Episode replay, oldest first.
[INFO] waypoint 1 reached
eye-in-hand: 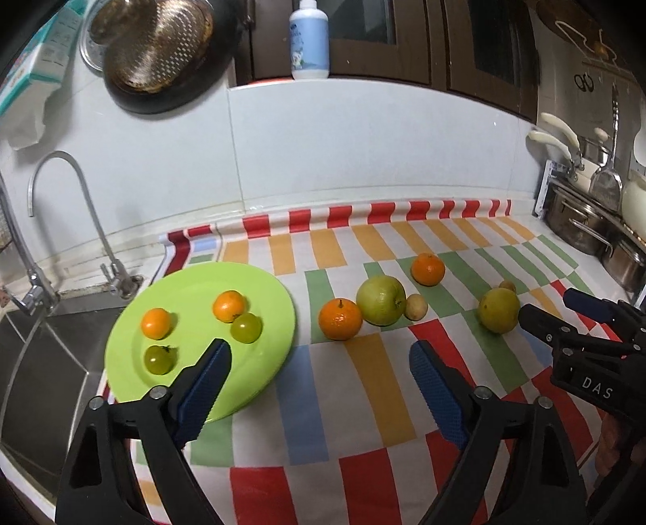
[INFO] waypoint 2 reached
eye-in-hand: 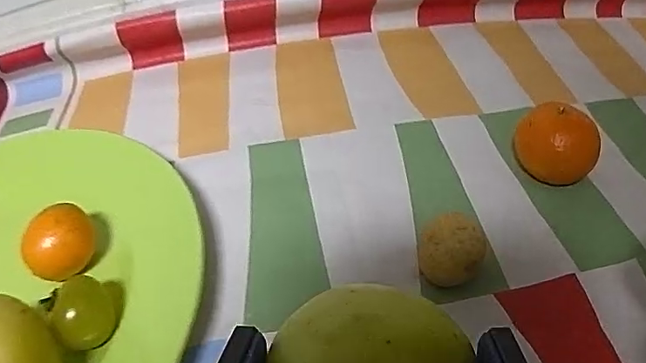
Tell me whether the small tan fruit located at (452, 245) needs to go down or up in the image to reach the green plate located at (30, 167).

Up.

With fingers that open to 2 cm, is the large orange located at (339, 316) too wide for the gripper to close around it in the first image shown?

Yep.

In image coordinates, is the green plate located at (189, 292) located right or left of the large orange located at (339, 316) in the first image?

Left.

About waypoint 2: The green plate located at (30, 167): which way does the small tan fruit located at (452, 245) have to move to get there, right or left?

Left.

